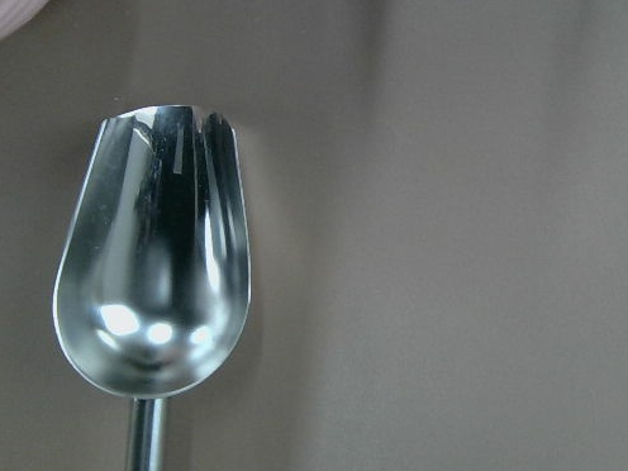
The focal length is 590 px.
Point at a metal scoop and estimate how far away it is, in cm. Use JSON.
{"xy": [153, 293], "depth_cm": 28.7}
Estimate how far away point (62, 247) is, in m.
0.32
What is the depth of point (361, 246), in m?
0.31
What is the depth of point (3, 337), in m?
0.32
